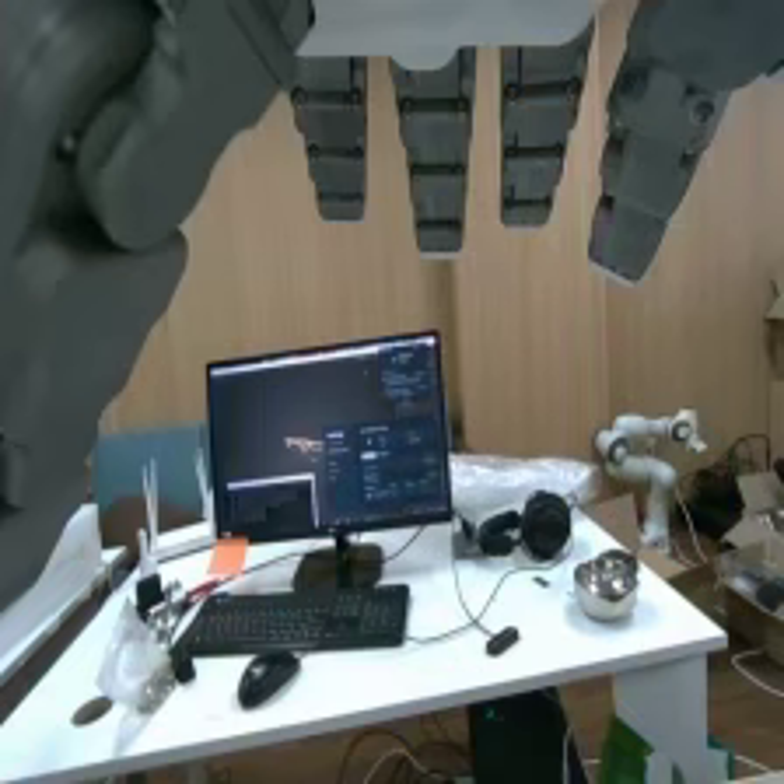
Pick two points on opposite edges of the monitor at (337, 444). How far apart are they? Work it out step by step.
Physical size ~ 54.9 cm
Edge pixels: (210, 456), (447, 435)
Size in the image = sqrt((447 - 210)**2 + (456 - 435)**2) = 238 px
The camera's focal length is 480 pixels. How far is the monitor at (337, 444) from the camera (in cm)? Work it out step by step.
Depth = focal length * physical size / size in the image = 480 * 54.9 / 238 = 110.7 cm
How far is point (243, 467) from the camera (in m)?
1.107
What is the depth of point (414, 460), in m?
1.088
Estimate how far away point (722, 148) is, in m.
2.916
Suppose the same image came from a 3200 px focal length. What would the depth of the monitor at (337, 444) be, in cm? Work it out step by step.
Depth = focal length * physical size / size in the image = 3200 * 54.9 / 238 = 738.2 cm
